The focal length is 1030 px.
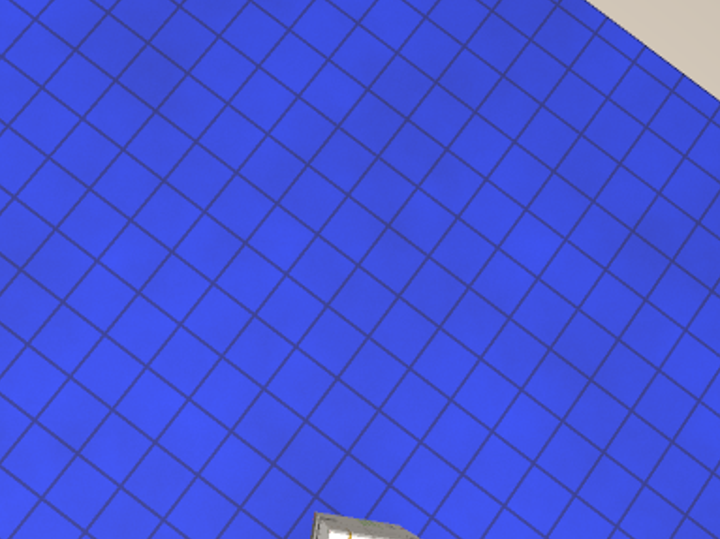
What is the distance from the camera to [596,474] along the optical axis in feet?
1.257

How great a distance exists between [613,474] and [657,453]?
1.9cm

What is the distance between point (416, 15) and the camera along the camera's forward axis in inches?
15.83

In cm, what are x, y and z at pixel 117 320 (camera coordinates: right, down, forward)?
(-8.8, 1.8, 37.1)

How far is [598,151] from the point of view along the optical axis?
0.402 metres

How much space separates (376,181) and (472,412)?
9.4 cm

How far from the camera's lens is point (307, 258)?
1.255ft

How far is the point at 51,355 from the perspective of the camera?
0.367 meters

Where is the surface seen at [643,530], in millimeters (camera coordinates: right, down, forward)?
(105, 96, 382)

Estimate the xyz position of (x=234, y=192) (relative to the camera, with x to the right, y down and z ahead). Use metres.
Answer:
(-0.047, -0.029, 0.383)

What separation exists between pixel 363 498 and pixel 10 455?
126mm

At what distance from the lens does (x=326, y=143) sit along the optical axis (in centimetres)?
39.0

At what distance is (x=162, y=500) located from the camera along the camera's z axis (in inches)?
14.31

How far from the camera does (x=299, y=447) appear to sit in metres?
0.372

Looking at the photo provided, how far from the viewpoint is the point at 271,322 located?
37.7cm
